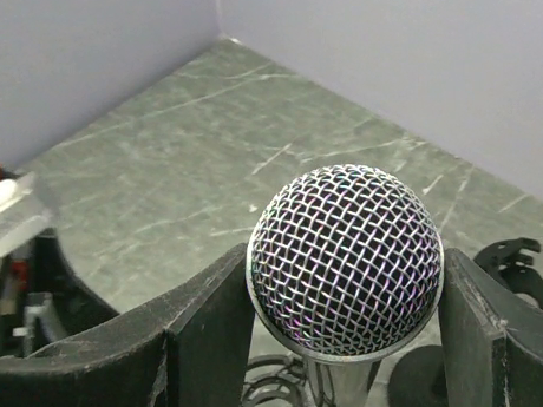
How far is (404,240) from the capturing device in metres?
0.116

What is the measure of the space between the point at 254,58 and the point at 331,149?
10.64 inches

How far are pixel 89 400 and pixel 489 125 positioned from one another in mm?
725

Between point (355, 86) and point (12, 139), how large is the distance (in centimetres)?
52.5

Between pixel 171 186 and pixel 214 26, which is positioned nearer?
pixel 171 186

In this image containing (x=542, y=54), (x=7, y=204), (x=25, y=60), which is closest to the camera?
(x=7, y=204)

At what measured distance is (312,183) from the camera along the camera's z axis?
0.128m

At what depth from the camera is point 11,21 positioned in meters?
0.743

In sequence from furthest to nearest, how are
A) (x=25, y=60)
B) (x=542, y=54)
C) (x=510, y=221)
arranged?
(x=25, y=60) > (x=510, y=221) > (x=542, y=54)

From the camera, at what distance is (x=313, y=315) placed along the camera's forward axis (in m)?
0.116

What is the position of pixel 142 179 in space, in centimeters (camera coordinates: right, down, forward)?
(-18.4, -3.5, 79.8)

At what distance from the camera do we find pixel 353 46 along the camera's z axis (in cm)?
79.9

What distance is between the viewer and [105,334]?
0.091m

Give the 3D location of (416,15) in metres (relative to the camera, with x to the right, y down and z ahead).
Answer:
(0.198, -0.259, 0.677)

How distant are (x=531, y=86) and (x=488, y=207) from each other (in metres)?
0.184

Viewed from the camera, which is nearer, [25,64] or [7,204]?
[7,204]

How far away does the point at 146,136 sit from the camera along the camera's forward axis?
85.5 centimetres

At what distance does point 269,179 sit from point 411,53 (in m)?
0.280

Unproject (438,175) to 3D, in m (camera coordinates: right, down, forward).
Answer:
(0.253, -0.043, 0.749)

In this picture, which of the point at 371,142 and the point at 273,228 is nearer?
the point at 273,228

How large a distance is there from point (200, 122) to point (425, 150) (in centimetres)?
36.8

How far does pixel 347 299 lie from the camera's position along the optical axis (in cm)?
11.4

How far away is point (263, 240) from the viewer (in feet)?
0.417
